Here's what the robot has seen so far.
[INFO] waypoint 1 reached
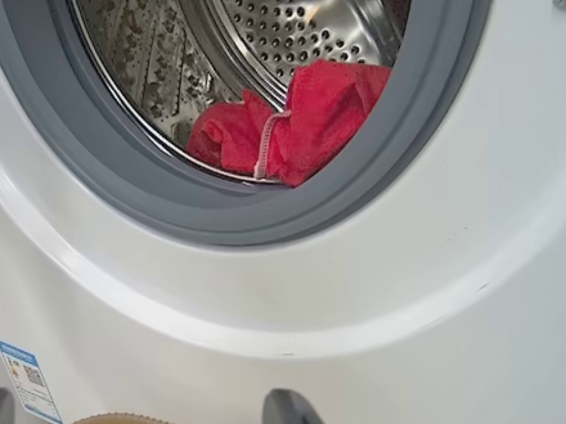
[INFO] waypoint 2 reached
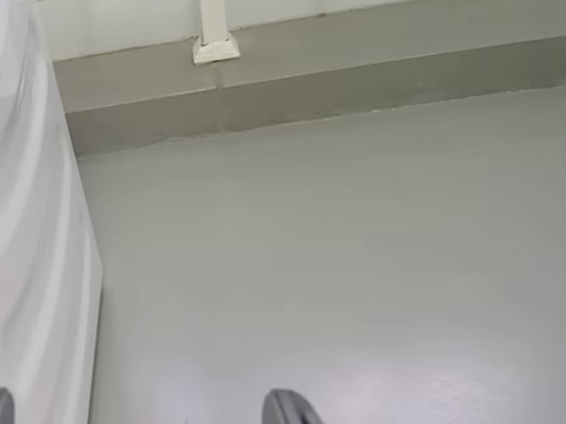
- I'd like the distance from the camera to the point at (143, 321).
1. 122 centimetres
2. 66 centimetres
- 2.
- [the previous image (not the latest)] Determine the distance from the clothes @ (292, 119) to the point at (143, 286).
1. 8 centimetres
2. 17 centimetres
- 2.
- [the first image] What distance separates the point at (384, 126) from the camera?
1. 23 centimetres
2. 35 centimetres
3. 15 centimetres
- 2.
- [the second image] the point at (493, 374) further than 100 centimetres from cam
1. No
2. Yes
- 1.
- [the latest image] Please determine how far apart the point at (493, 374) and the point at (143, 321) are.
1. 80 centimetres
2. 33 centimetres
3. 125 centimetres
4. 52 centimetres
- 2.
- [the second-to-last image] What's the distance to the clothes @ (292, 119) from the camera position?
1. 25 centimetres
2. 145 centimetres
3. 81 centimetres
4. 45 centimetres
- 4.
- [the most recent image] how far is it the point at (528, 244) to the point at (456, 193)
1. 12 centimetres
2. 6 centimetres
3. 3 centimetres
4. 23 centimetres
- 1.
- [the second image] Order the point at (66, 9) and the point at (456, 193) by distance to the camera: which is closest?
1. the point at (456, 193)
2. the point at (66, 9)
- 1.
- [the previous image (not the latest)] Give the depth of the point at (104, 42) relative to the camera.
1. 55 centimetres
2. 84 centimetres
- 1.
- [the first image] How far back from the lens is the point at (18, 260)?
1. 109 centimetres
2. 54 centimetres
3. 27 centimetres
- 2.
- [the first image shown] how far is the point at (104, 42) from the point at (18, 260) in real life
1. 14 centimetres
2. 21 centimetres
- 2.
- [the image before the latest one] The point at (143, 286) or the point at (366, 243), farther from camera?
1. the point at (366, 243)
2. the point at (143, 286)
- 2.
